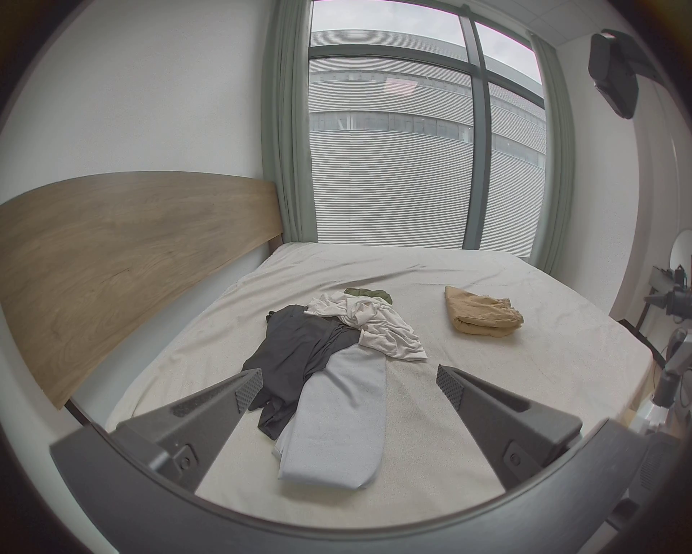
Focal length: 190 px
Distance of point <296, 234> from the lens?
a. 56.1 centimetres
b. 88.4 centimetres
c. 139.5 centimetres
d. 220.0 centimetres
c.
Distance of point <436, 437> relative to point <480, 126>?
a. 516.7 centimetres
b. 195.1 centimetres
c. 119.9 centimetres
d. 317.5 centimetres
b.
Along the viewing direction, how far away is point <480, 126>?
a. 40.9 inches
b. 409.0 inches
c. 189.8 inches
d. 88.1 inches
a.
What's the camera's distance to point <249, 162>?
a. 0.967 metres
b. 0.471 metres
a.
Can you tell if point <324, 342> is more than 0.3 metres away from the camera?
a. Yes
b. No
a.
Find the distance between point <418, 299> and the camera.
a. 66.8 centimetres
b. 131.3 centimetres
a.
